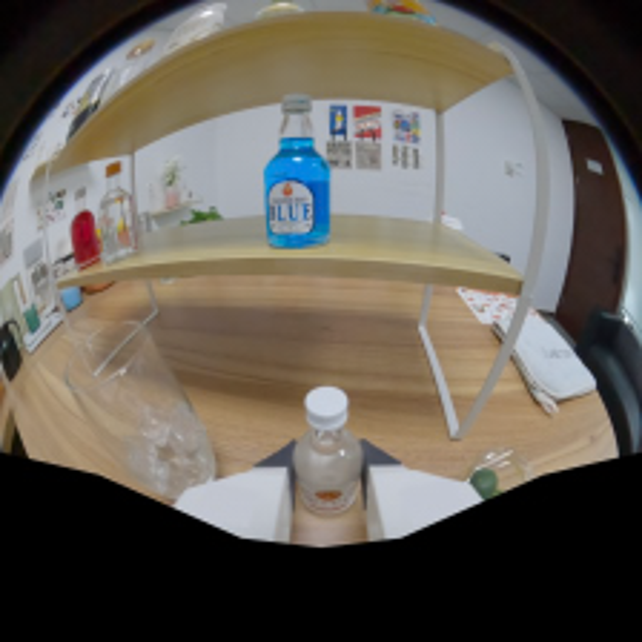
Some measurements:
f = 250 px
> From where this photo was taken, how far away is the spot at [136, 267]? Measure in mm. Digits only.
139
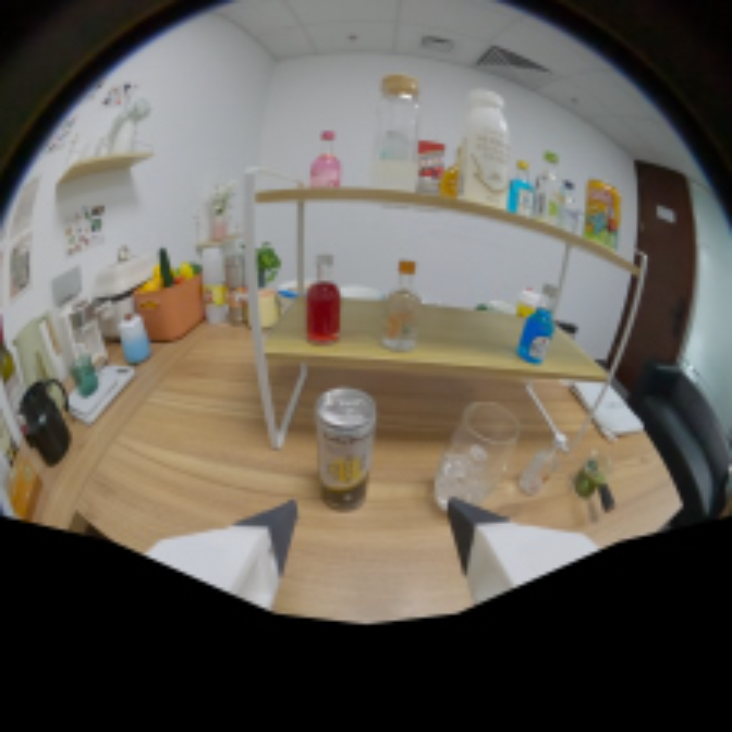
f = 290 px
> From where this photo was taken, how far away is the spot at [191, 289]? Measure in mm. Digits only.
641
